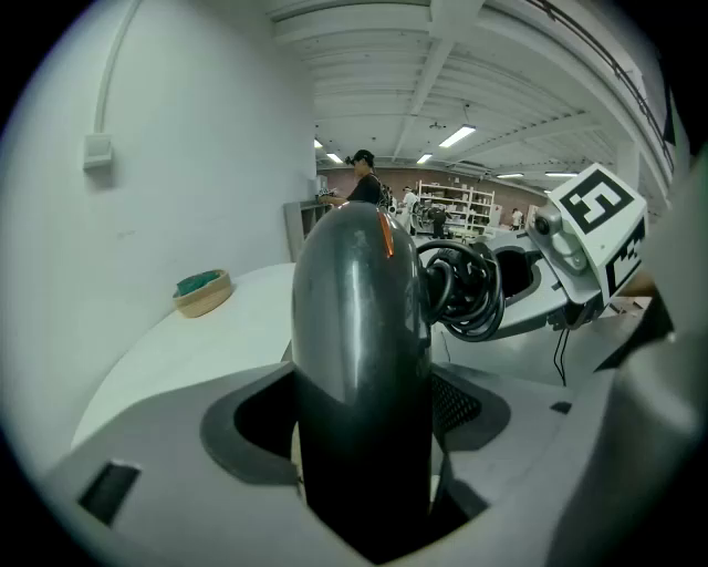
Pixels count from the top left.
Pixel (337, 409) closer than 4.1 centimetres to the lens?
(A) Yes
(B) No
B
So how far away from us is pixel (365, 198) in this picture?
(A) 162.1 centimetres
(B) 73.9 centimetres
A
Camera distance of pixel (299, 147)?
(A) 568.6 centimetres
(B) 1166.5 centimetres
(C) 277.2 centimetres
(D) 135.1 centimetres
D
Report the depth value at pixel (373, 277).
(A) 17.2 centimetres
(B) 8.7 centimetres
B
